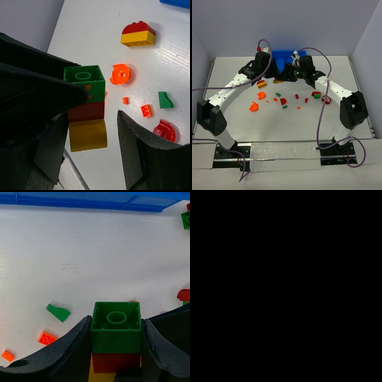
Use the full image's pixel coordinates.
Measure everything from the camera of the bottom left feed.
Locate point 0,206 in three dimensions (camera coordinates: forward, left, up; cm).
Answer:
(32.9, 12.9, 11.0)

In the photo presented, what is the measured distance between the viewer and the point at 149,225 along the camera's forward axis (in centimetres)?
40.4

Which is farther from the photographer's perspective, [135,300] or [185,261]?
[185,261]

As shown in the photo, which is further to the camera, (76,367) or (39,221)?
(39,221)

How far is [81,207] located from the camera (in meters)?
0.359

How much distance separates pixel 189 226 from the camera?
1.384 ft

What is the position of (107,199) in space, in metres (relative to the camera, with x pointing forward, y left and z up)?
(0.335, -0.019, 0.130)

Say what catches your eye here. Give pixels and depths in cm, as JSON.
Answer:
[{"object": "blue tray", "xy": [87, 194], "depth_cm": 30.3}, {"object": "table", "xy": [115, 253], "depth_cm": 38.4}]

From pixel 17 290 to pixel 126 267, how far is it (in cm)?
17.9

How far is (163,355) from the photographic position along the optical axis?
80mm

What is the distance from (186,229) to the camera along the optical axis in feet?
1.418

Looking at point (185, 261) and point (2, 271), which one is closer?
point (2, 271)

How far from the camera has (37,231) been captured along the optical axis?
0.344 metres

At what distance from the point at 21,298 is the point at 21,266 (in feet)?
0.150

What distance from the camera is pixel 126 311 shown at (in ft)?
0.504

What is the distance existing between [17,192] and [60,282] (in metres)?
0.133

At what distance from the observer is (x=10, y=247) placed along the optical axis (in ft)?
1.091

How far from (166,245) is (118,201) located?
5.14 inches
